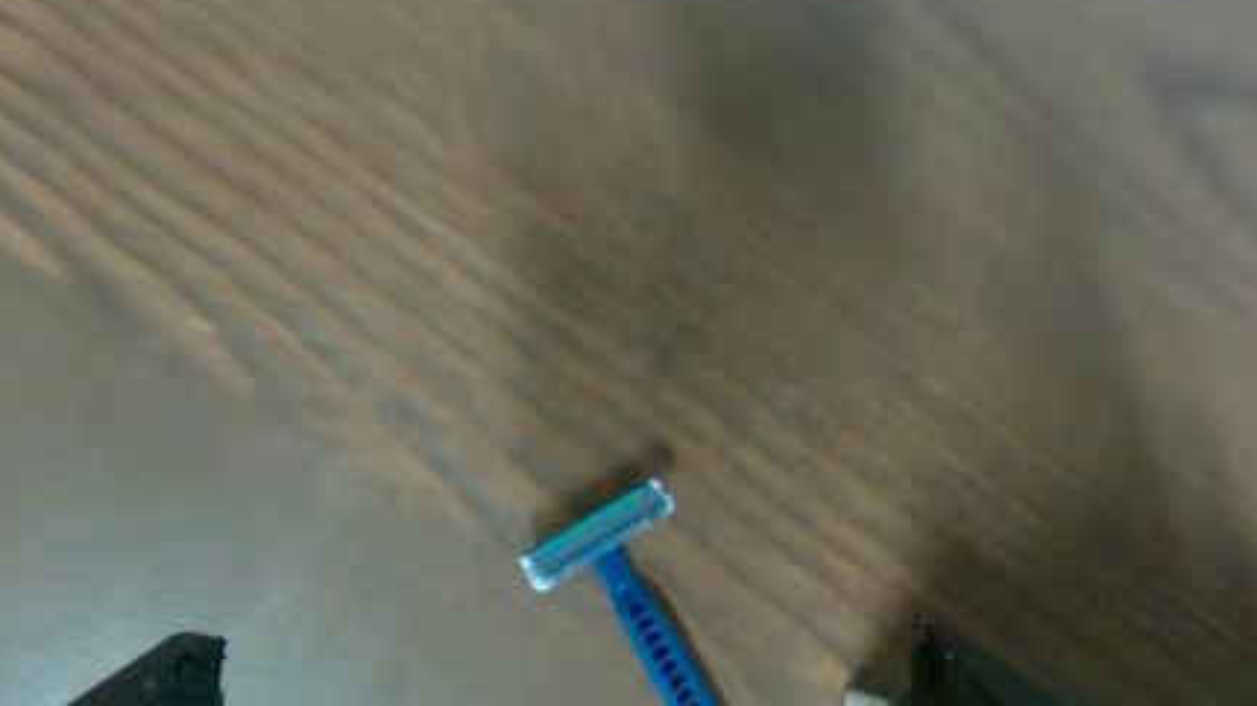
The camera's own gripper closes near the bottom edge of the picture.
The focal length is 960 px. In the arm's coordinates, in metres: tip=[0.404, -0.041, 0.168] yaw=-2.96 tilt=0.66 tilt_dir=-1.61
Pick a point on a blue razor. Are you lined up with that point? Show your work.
Blue razor: at (584, 546)
Where the gripper would land, going straight down: (428, 579)
Gap right in the picture ≈ 0.040 m
Gap up in the picture ≈ 0.010 m
Picture right, in the arm's axes = (cos(yaw), sin(yaw)) = (cos(-2.96), sin(-2.96)) = (-0.984, -0.181)
Picture up, in the arm's axes = (-sin(yaw), cos(yaw)) = (0.181, -0.984)
Move = gap right * picture right + gap up * picture up = 0.040 * (-0.984, -0.181) + 0.010 * (0.181, -0.984) = (-0.038, -0.017) m
New position = tip + move = (0.404, -0.041) + (-0.038, -0.017) = (0.366, -0.058) m
Distance to move = sqrt((-0.038)^2 + (-0.017)^2) = 0.042 m
Lined up (within 0.02 m)? 0.042 >= 0.02, so no
